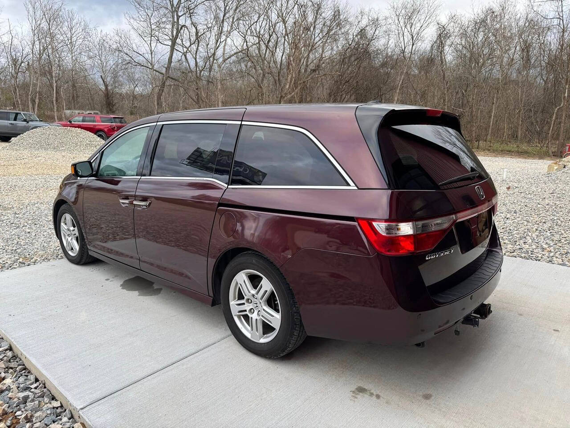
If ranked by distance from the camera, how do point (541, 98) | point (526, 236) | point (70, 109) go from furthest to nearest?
point (70, 109) > point (541, 98) > point (526, 236)

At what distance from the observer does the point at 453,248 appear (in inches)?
94.0

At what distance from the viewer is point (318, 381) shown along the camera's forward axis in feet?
8.41

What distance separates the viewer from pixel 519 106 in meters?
28.9

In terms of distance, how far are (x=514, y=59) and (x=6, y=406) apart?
34.0 metres

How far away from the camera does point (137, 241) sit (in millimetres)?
3590

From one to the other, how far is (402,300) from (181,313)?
2.04 metres

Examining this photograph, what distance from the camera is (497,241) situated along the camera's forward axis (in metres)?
3.17

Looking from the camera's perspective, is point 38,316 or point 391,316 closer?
point 391,316

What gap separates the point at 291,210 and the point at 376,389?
3.94ft

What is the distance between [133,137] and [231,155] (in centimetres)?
148

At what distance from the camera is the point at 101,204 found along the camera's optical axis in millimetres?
3955

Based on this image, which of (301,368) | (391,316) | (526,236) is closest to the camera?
(391,316)

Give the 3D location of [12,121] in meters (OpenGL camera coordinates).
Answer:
(-15.84, 5.37, -24.05)

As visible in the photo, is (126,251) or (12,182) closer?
(126,251)

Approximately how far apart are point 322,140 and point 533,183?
10.3 m

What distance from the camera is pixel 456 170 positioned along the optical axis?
2.66 m

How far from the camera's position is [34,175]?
1300 cm

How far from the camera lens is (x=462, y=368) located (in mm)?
2697

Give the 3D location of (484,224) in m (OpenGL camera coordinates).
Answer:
(1.34, -0.07, -2.77)

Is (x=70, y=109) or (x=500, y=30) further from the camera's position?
(x=70, y=109)

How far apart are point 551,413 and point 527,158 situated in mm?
24486

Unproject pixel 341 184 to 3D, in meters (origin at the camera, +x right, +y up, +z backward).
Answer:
(0.32, 0.16, -2.30)
